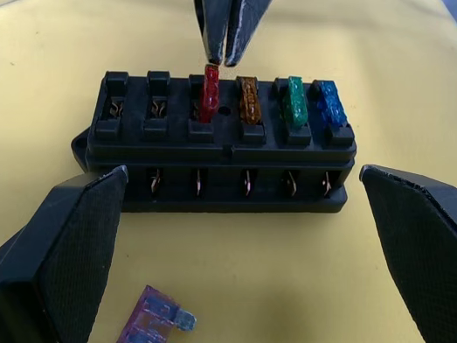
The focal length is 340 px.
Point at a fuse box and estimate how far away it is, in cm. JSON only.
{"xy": [273, 150], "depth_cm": 11.6}
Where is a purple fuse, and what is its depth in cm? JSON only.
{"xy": [156, 312], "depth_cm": 10.2}
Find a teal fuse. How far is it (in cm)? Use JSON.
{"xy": [294, 100], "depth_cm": 12.0}
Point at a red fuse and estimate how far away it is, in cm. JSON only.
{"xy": [209, 93], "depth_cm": 11.7}
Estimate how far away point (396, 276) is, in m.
0.084
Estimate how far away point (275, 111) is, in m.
0.128
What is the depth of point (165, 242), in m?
0.122
